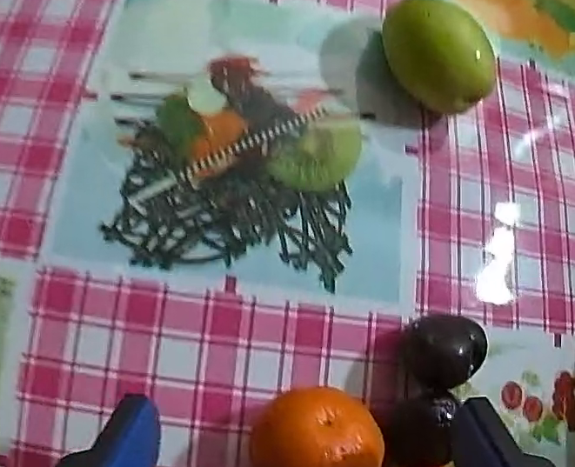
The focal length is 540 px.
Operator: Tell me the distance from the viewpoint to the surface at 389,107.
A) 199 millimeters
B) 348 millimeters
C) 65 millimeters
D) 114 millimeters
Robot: A)
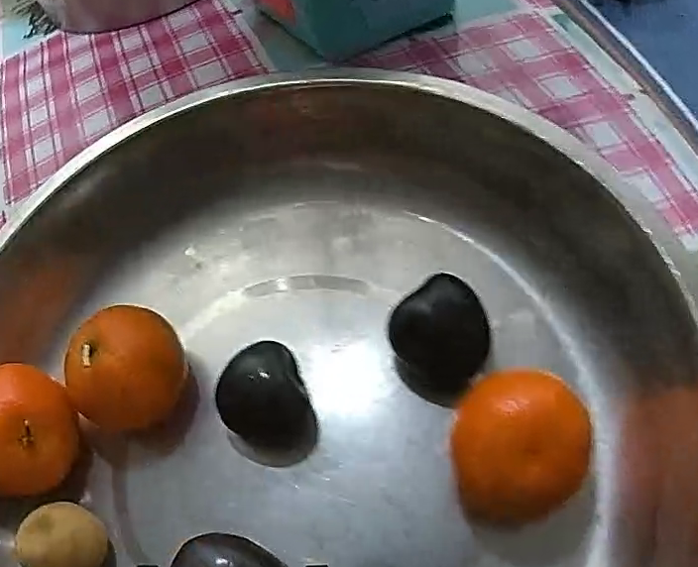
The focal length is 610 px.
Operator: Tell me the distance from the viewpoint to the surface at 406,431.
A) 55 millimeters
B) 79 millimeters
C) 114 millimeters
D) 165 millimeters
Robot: D)
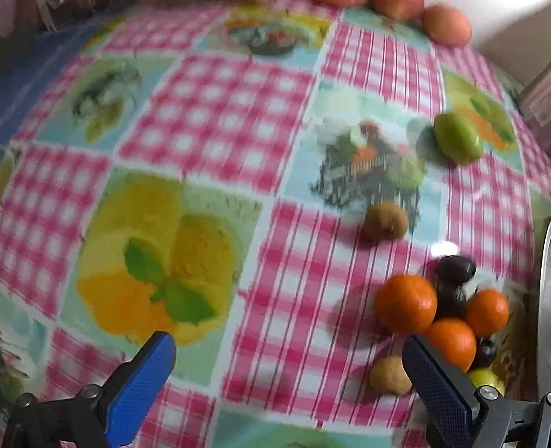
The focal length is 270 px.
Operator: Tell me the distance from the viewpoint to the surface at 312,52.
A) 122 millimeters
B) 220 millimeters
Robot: B)
